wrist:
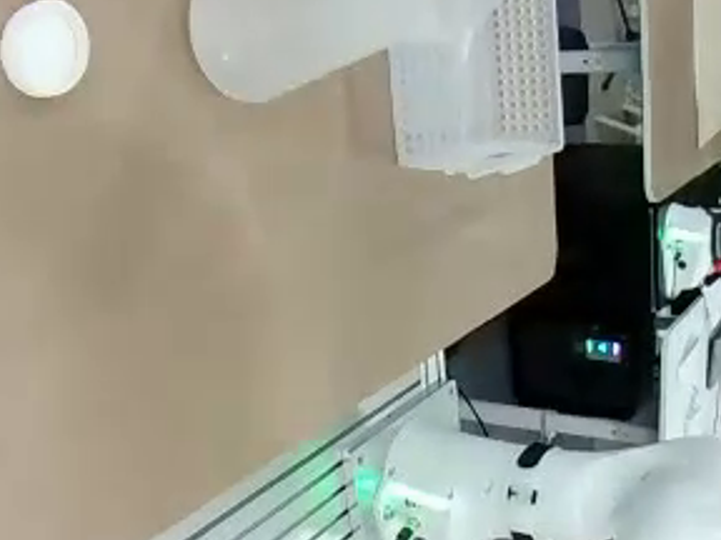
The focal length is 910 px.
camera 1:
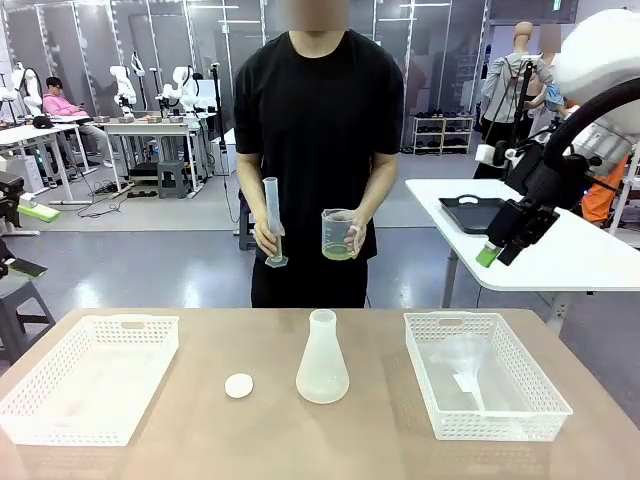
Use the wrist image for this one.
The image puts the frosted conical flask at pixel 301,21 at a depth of 530 millimetres.
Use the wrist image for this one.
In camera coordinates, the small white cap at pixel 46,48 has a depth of 467 millimetres.
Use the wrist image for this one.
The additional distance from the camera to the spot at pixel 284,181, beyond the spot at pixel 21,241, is 185 millimetres.
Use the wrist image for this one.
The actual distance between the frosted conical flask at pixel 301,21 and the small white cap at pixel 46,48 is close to 152 millimetres.
